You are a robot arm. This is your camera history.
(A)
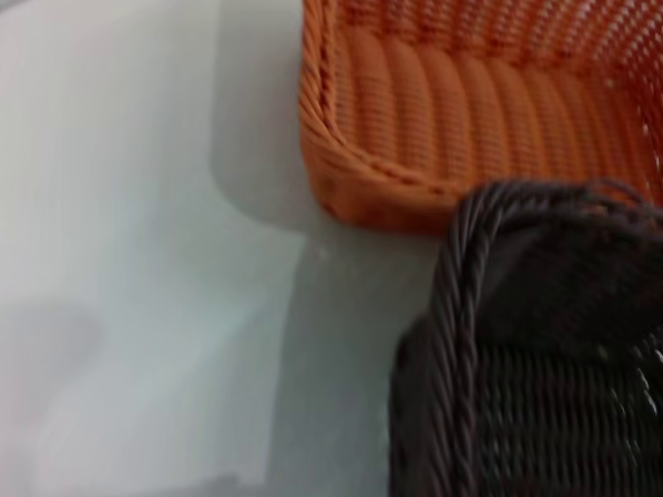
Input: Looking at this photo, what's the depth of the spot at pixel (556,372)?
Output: Close to 323 mm.
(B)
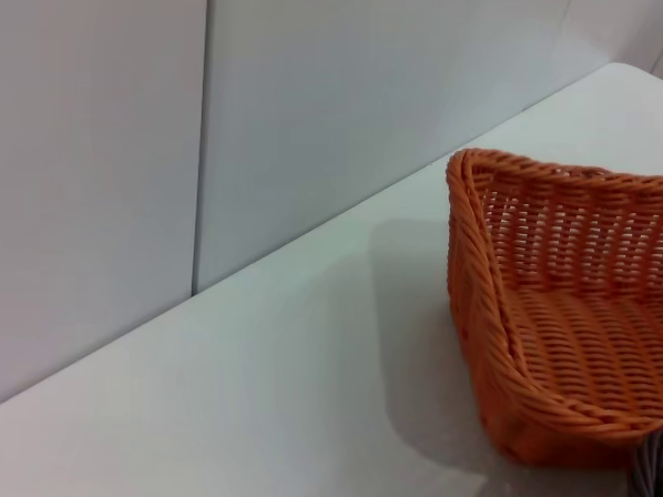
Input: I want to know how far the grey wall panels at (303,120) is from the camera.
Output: That's 408 mm.
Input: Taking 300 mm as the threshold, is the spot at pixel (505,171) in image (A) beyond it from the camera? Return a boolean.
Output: true
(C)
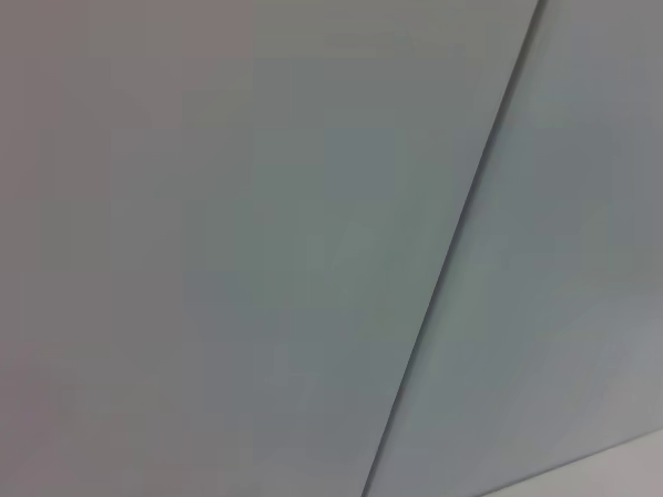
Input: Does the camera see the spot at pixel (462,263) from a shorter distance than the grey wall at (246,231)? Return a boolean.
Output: false
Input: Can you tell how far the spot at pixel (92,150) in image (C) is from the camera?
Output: The depth is 226 mm.
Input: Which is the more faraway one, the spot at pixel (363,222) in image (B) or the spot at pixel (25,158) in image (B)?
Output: The spot at pixel (363,222) in image (B), I'd say.
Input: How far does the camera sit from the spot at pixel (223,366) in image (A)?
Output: About 294 mm.
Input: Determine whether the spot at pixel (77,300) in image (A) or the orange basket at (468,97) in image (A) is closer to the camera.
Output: The closer one is the spot at pixel (77,300) in image (A).
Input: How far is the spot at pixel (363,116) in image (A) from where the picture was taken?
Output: The depth is 378 mm.
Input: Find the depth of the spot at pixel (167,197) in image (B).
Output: That's 354 mm.
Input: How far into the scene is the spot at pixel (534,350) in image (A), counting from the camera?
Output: Looks like 325 mm.
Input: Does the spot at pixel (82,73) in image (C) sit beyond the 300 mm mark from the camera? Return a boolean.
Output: false
